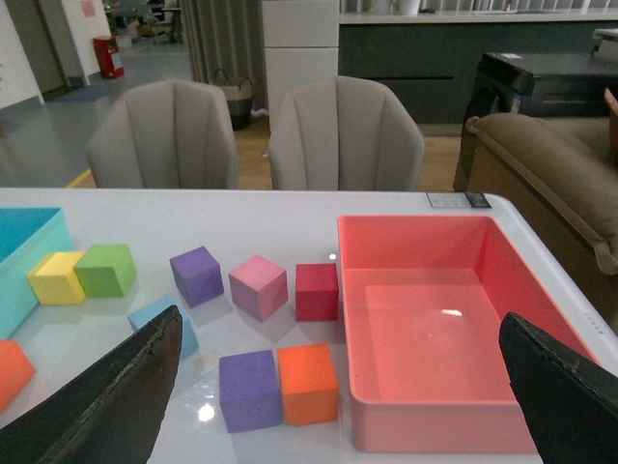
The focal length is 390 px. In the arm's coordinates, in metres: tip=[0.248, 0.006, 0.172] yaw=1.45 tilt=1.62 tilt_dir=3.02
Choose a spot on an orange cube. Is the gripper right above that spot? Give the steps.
Orange cube: at (310, 387)
Spot straight below the gripper: below the image
Gap right in the image ≈ -0.013 m
Gap up in the image ≈ 0.208 m
Image right, in the arm's axes = (cos(yaw), sin(yaw)) = (cos(1.45), sin(1.45)) = (0.121, 0.993)
Image up, in the arm's axes = (-sin(yaw), cos(yaw)) = (-0.993, 0.121)
Move = gap right * image right + gap up * image up = -0.013 * (0.121, 0.993) + 0.208 * (-0.993, 0.121) = (-0.208, 0.012) m
New position = tip + move = (0.248, 0.006) + (-0.208, 0.012) = (0.040, 0.018) m
Length of the move = sqrt((-0.208)^2 + 0.012^2) = 0.208 m
Lined up (within 0.02 m)? 0.208 >= 0.02, so no
